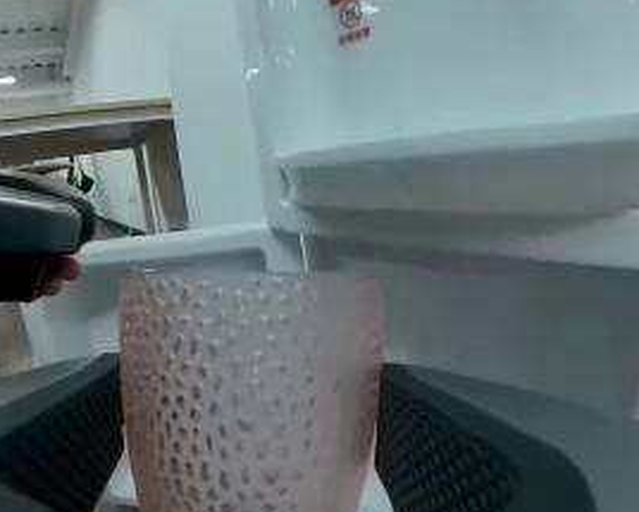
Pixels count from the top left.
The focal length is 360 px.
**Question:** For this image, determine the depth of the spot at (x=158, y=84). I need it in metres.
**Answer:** 1.473

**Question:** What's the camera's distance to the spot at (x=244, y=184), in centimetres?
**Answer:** 67.0

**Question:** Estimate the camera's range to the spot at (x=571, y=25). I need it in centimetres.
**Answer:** 12.4

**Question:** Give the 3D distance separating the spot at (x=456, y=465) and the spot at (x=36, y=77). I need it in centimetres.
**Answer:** 561.1

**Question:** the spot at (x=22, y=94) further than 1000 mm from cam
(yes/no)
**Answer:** Yes

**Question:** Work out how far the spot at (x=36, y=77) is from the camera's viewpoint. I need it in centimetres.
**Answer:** 347.7

